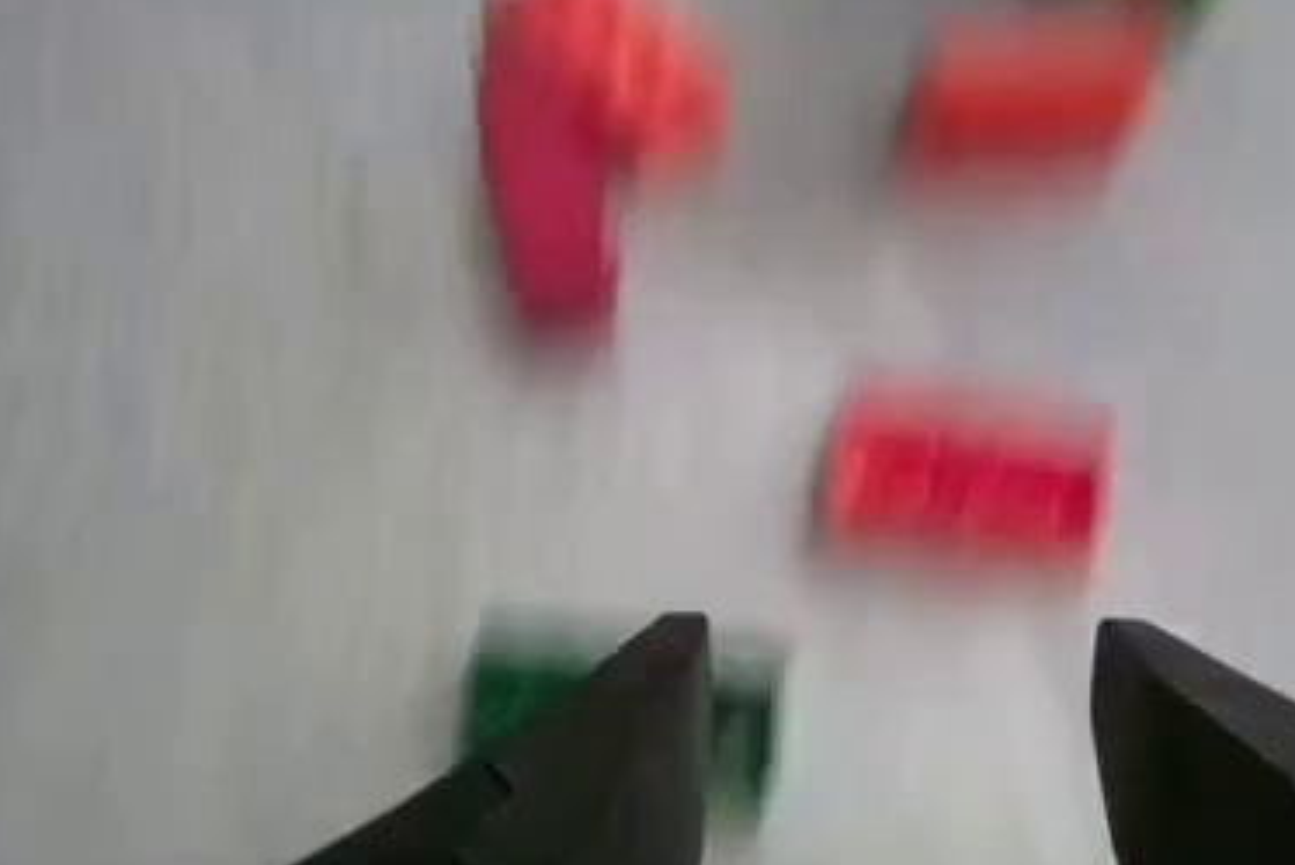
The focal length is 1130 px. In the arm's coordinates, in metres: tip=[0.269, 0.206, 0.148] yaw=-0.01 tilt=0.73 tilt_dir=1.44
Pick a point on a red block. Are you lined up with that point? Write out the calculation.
Red block: at (970, 470)
Spot straight below the gripper: (783, 793)
Gap right in the picture ≈ 0.039 m
Gap up in the picture ≈ 0.070 m
Picture right, in the arm's axes = (cos(yaw), sin(yaw)) = (cos(-0.01), sin(-0.01)) = (1.000, -0.010)
Picture up, in the arm's axes = (-sin(yaw), cos(yaw)) = (0.010, 1.000)
Move = gap right * picture right + gap up * picture up = 0.039 * (1.000, -0.010) + 0.070 * (0.010, 1.000) = (0.040, 0.070) m
New position = tip + move = (0.269, 0.206) + (0.040, 0.070) = (0.309, 0.276) m
Distance to move = sqrt(0.040^2 + 0.070^2) = 0.081 m
Lined up (within 0.02 m)? 0.081 >= 0.02, so no
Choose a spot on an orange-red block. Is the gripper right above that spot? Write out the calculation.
Orange-red block: at (1032, 85)
Spot straight below the gripper: (783, 793)
Gap right in the picture ≈ 0.059 m
Gap up in the picture ≈ 0.174 m
Picture right, in the arm's axes = (cos(yaw), sin(yaw)) = (cos(-0.01), sin(-0.01)) = (1.000, -0.010)
Picture up, in the arm's axes = (-sin(yaw), cos(yaw)) = (0.010, 1.000)
Move = gap right * picture right + gap up * picture up = 0.059 * (1.000, -0.010) + 0.174 * (0.010, 1.000) = (0.061, 0.173) m
New position = tip + move = (0.269, 0.206) + (0.061, 0.173) = (0.330, 0.379) m
Distance to move = sqrt(0.061^2 + 0.173^2) = 0.183 m
Lined up (within 0.02 m)? 0.183 >= 0.02, so no
